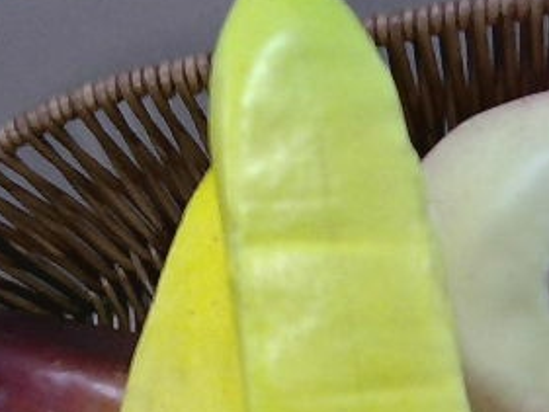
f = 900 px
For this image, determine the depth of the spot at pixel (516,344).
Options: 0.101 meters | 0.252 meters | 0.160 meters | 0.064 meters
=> 0.160 meters
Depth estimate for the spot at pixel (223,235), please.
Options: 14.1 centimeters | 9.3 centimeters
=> 14.1 centimeters
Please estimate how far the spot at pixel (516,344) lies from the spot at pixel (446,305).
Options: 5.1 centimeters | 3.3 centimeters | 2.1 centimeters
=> 3.3 centimeters
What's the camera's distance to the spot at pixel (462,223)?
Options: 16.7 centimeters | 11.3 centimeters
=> 16.7 centimeters
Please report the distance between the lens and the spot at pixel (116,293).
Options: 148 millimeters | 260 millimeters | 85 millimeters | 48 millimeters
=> 260 millimeters
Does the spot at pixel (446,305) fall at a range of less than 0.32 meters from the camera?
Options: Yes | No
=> Yes
